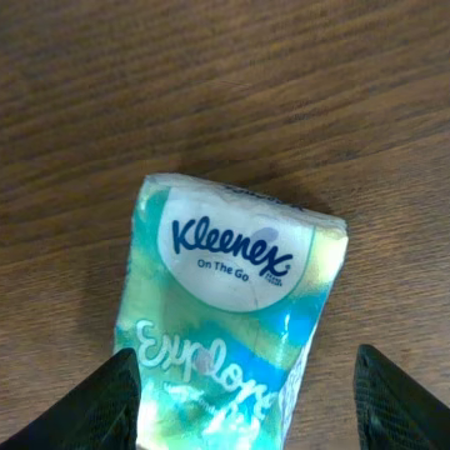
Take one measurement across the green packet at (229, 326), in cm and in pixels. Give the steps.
Real size ≈ 5.0 cm
Opposite edges: (121, 302), (309, 344)
Size in the image = √((309 - 121)² + (344 - 302)²) = 193 px
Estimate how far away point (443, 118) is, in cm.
11.0
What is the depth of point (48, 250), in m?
0.138
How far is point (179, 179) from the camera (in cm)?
10.4
